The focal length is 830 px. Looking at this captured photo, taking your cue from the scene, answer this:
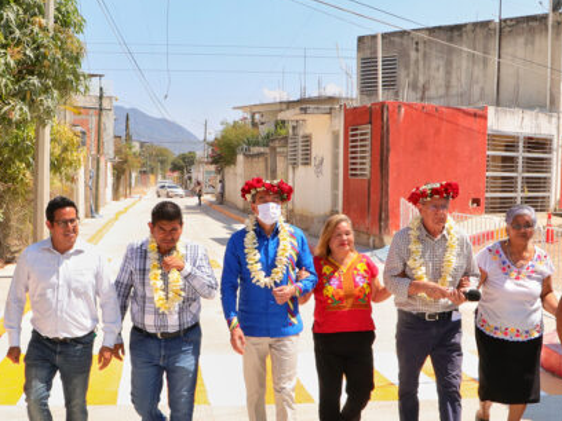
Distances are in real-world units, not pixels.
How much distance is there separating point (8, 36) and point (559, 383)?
1079cm

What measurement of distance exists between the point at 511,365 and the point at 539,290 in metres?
0.54

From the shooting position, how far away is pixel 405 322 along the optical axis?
5581 millimetres

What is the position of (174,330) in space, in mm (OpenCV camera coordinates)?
(-656, 740, 5013)

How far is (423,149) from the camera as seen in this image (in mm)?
23079

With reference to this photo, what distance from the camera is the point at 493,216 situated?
22998 mm

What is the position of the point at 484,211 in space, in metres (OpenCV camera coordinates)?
(6.02, 0.04, 24.80)

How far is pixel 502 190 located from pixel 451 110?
3.79 metres

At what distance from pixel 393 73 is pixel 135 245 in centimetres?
2876

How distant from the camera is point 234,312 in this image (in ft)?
17.0

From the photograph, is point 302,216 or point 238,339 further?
point 302,216

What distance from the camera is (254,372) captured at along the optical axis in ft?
17.3

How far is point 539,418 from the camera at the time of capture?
6.95 m

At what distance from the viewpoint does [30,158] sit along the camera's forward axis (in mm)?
17868

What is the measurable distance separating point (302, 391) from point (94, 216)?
33319 millimetres

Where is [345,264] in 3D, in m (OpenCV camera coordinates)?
(0.42, 0.36, 5.43)

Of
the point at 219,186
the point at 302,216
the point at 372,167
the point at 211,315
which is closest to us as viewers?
the point at 211,315

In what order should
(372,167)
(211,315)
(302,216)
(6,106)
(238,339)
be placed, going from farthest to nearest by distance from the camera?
1. (302,216)
2. (372,167)
3. (6,106)
4. (211,315)
5. (238,339)

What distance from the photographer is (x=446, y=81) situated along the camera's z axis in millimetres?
31567

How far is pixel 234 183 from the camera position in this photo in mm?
55673

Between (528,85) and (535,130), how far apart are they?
2.70m

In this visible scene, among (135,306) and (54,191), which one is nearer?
(135,306)

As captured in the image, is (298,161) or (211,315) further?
(298,161)
